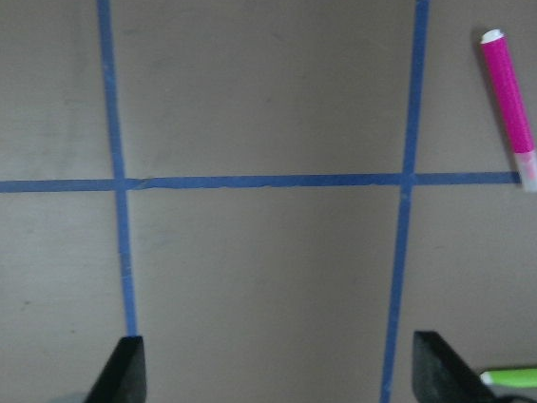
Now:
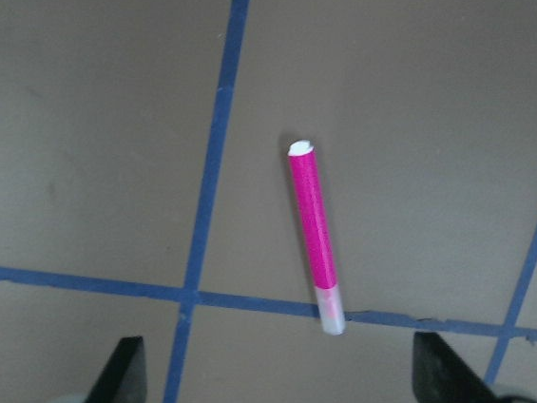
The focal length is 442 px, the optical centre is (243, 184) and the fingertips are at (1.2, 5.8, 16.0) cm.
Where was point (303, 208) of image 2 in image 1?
[499, 87]
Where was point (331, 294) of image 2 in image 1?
[531, 156]
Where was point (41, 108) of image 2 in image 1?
[282, 47]
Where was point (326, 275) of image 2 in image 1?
[526, 140]
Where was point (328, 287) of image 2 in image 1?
[528, 150]
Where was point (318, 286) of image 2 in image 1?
[518, 152]
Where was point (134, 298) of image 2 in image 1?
[364, 187]
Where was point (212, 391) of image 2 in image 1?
[433, 258]
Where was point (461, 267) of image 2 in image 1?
out of view
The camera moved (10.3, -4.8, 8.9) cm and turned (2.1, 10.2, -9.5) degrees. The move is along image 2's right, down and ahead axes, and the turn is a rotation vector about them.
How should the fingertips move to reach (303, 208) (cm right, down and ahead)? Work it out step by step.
Same point in image 1: (499, 87)
Lens distortion: small
Without the rotation = (499, 87) rotated by (-2.1, -10.2, 9.5) degrees = (412, 145)
Disparity in x = 412 - 303 = 109 px
Pixels from centre = 412 - 243 = 169 px
Depth = (focal length × move right - pixels from centre × move ahead) / disparity = (442 × 10.3 - 169 × 8.9) / 109 = (4552.6 - 1504.1) / 109 = 3048.5 / 109 = 28.0 cm
Right of the camera = (x - centre x) × depth / focal length = (303 - 243) × 28.0 / 442 = 3.8 cm
Down from the camera = (y - centre y) × depth / focal length = (208 - 184) × 28.0 / 442 = 1.5 cm
From the fingertips = (right, down, depth) - fingertips = (3.8, 1.5, 28.0) - (1.2, 5.8, 16.0) = (2.6, -4.3, 12.0) cm
Between the fingers? no
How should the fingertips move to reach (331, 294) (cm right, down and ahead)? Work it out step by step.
Same point in image 1: (531, 156)
Lens distortion: small
Without the rotation = (531, 156) rotated by (-2.1, -10.2, 9.5) degrees = (429, 211)
Disparity in x = 429 - 331 = 98 px
Pixels from centre = 429 - 243 = 186 px
Depth = (focal length × move right - pixels from centre × move ahead) / disparity = (442 × 10.3 - 186 × 8.9) / 98 = (4552.6 - 1655.4) / 98 = 2897.2 / 98 = 29.6 cm
Right of the camera = (x - centre x) × depth / focal length = (331 - 243) × 29.6 / 442 = 5.9 cm
Down from the camera = (y - centre y) × depth / focal length = (294 - 184) × 29.6 / 442 = 7.4 cm
From the fingertips = (right, down, depth) - fingertips = (5.9, 7.4, 29.6) - (1.2, 5.8, 16.0) = (4.7, 1.6, 13.6) cm
Between the fingers? no
